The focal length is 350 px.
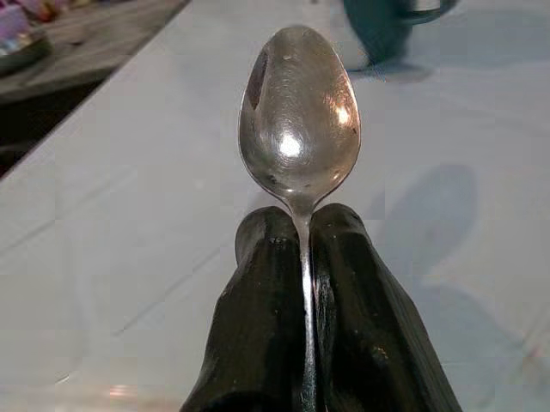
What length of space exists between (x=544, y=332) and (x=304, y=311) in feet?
0.272

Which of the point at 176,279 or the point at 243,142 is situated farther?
the point at 176,279

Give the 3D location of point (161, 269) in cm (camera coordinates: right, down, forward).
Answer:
(-4.9, 3.0, 15.5)

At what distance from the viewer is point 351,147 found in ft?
0.356

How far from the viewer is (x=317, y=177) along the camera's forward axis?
10.7cm

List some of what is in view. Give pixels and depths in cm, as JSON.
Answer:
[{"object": "spoon", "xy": [302, 116], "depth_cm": 11.0}]

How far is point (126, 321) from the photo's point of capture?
0.139 meters

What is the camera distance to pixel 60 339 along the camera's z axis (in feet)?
0.460

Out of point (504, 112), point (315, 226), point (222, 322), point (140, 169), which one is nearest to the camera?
point (222, 322)

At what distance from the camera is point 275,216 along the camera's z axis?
0.092 metres

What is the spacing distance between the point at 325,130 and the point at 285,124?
0.013 metres

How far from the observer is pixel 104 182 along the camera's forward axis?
220 mm

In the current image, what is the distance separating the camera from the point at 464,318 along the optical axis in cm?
10.7

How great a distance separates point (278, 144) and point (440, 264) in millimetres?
71

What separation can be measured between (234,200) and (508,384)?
128 mm

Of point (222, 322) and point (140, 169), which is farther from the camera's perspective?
point (140, 169)

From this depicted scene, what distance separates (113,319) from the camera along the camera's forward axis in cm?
14.1

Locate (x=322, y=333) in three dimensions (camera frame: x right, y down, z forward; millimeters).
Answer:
(10, 26, 68)
